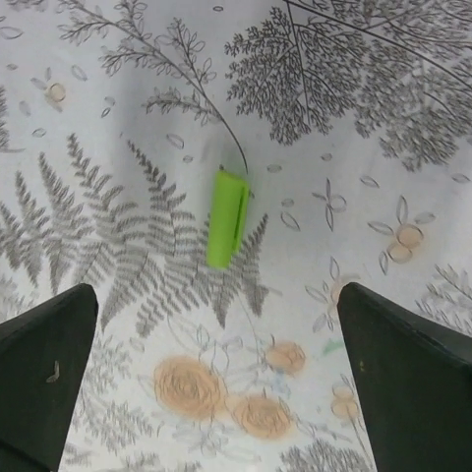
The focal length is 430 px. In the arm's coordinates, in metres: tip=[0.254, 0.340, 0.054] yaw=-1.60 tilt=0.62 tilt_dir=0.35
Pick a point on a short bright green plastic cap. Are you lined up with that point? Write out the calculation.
Short bright green plastic cap: at (228, 218)
Spot straight below the gripper: (244, 251)
Gap right in the image: about -0.005 m
Gap up in the image: about 0.017 m
Image right, in the arm's axes = (cos(yaw), sin(yaw)) = (cos(-1.60), sin(-1.60)) = (-0.029, -1.000)
Image up, in the arm's axes = (-sin(yaw), cos(yaw)) = (1.000, -0.029)
Move = gap right * image right + gap up * image up = -0.005 * (-0.029, -1.000) + 0.017 * (1.000, -0.029) = (0.017, 0.005) m
Target = tip + move = (0.254, 0.340) + (0.017, 0.005) = (0.271, 0.345) m
Distance to move = sqrt(0.017^2 + 0.005^2) = 0.018 m
Lined up (within 0.02 m)? 0.018 < 0.02, so yes
